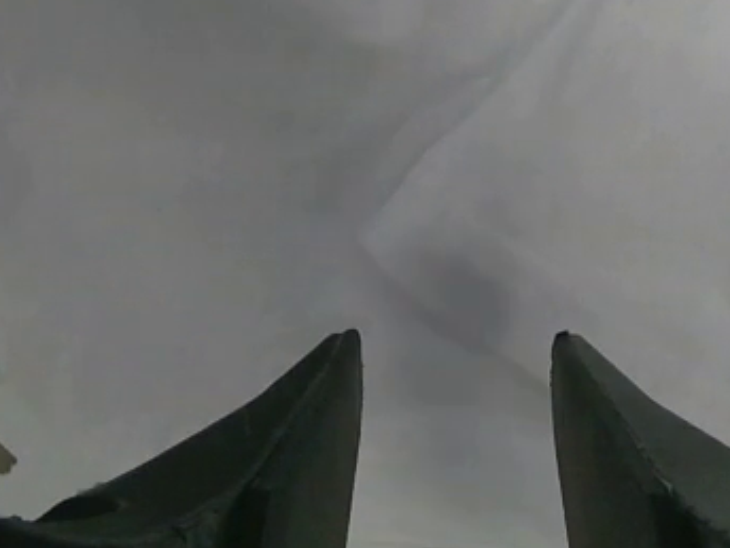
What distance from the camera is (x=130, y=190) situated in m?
0.18

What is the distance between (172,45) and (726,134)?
0.380ft

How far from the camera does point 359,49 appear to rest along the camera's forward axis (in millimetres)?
169

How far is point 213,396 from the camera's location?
7.85 inches

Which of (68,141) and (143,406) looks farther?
(143,406)

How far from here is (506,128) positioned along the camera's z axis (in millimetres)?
172

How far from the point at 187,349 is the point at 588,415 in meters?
0.11

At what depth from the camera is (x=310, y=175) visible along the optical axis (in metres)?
0.18

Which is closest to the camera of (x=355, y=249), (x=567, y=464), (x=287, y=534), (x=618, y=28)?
(x=287, y=534)

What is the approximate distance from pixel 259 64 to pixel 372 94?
0.02m

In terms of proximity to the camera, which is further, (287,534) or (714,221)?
(714,221)

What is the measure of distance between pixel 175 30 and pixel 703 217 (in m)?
0.12

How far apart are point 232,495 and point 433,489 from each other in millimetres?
130

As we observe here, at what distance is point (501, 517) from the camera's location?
204mm

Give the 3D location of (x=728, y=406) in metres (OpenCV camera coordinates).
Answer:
(0.085, 0.031, 0.188)

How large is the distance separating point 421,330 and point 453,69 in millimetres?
58

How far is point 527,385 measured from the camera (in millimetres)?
191

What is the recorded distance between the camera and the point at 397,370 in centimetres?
19.3

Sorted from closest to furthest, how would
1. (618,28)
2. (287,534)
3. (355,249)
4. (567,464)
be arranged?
(287,534), (567,464), (618,28), (355,249)

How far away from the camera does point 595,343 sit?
18.6cm

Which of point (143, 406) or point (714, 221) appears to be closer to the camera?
point (714, 221)

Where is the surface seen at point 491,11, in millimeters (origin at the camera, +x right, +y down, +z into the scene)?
(25, -52, 164)

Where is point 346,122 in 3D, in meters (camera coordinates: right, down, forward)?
(-0.003, -0.032, 0.175)
